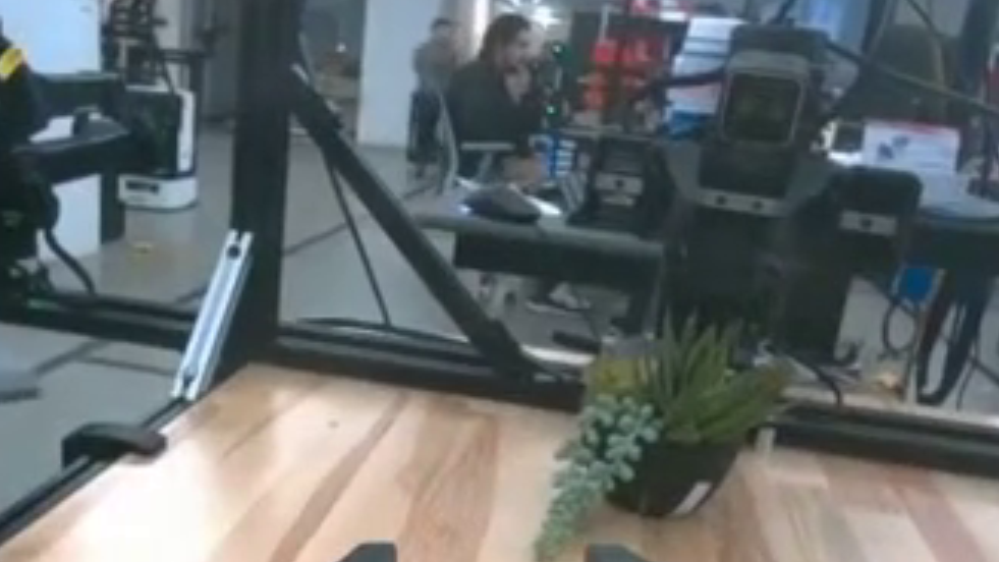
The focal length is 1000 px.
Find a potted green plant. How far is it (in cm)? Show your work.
Location: (676, 404)
Opposite edges: (561, 552), (730, 327)
Apparent size = sqrt((730 - 561)**2 + (552 - 327)**2) = 281 px
Real size ~ 16.1 cm
Distance = focal length * real size / apparent size = 1000 * 16.1 / 281 = 57.3 cm
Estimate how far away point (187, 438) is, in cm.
66.5
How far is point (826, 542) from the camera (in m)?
0.602
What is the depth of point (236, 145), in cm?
77.7
